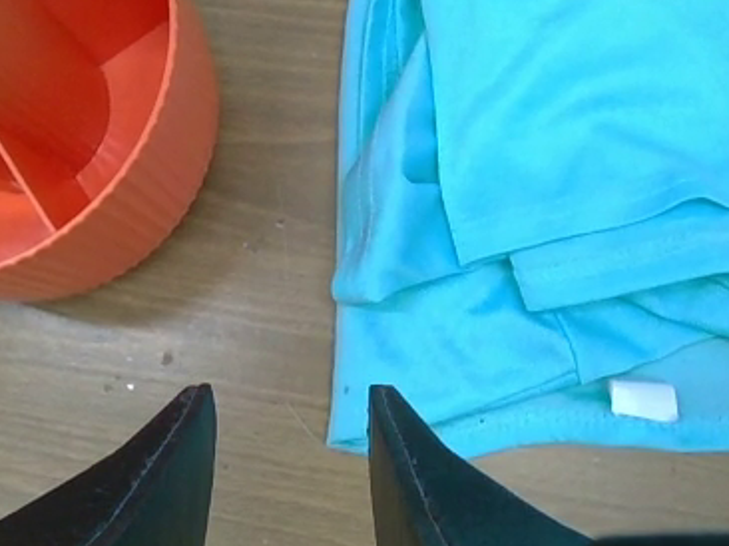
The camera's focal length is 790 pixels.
**Would the teal cloth @ (634, 58) remain out ahead of the end effector after it moves 9.4 cm forward? Answer in JSON.**
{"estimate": true}

**Give the horizontal offset in the image from the fingertips to the teal cloth @ (634, 58). Answer in cm. Answer in JSON. Positive means right.**
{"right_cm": 12.6}

